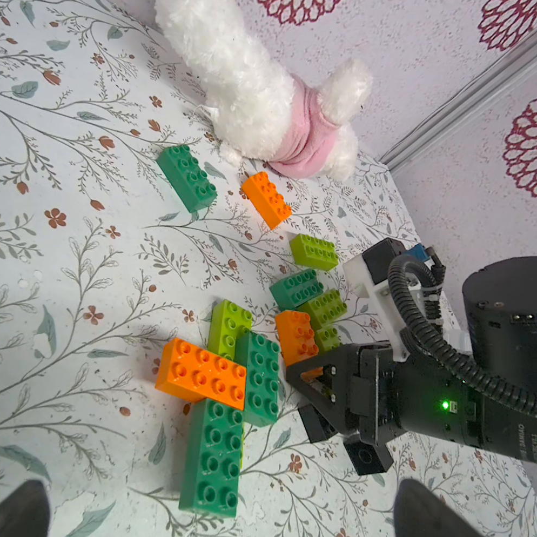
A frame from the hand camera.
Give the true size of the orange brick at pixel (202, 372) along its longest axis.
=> 66 millimetres
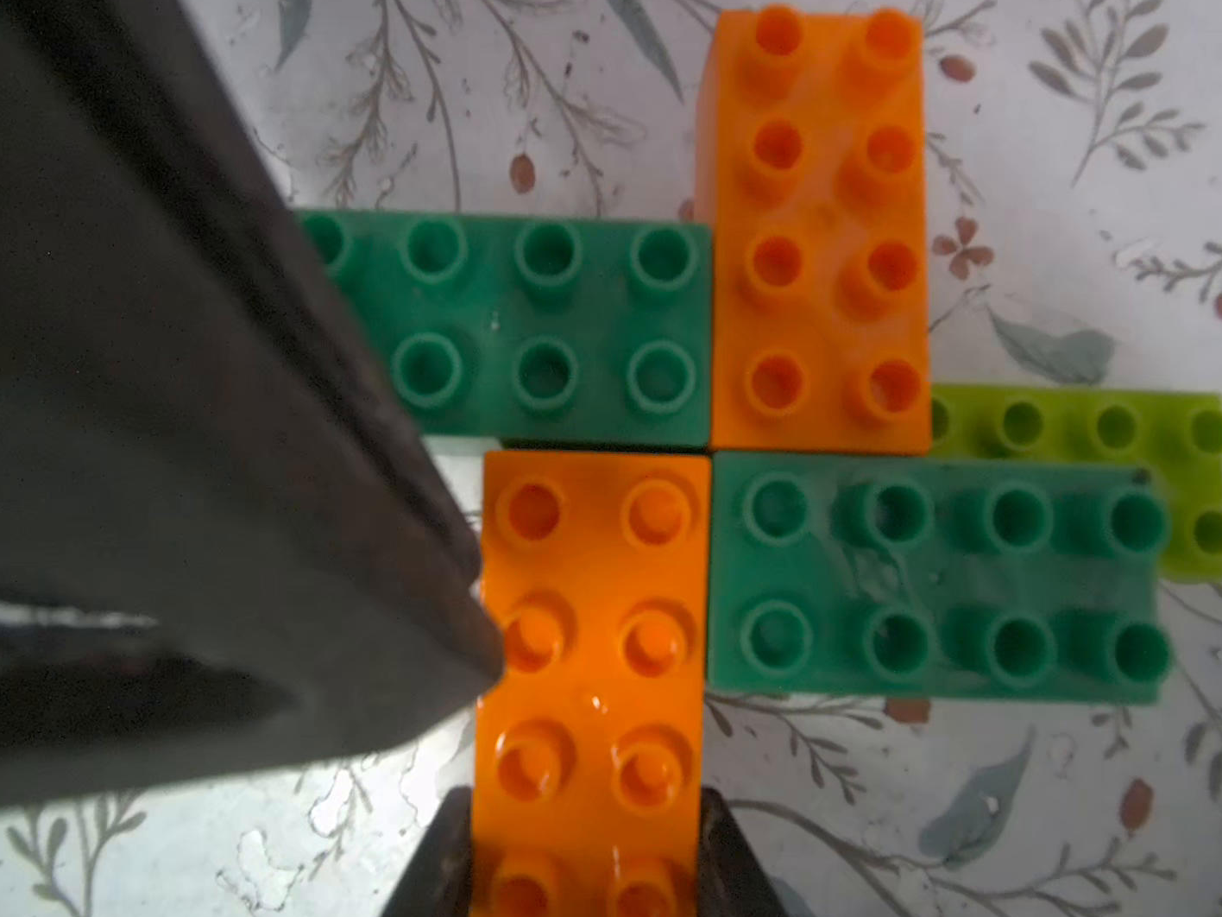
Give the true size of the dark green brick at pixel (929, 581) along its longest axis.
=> 66 millimetres
